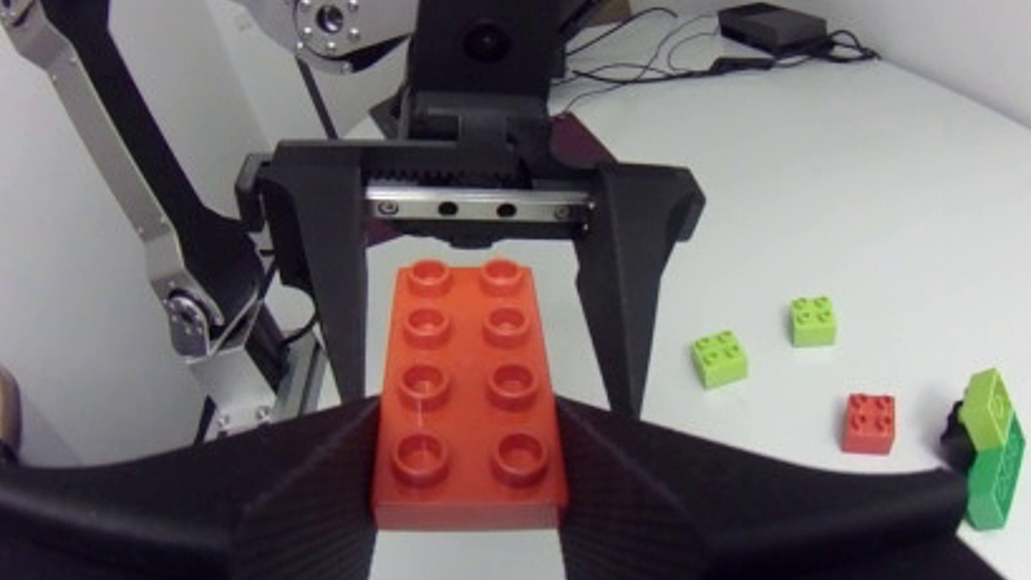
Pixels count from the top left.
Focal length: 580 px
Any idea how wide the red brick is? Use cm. 3.1
